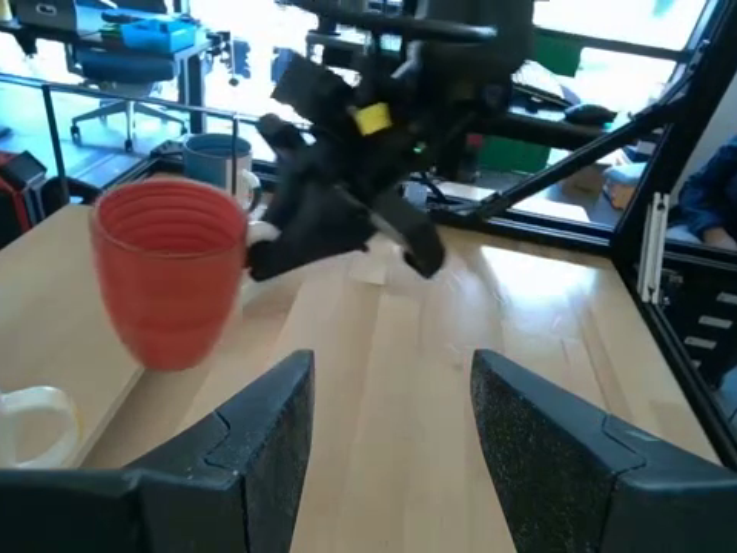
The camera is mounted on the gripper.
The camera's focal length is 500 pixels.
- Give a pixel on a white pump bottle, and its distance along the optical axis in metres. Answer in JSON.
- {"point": null, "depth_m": null}
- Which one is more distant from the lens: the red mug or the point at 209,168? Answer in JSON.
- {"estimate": "point at 209,168"}
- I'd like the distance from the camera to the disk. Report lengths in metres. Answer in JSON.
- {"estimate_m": null}
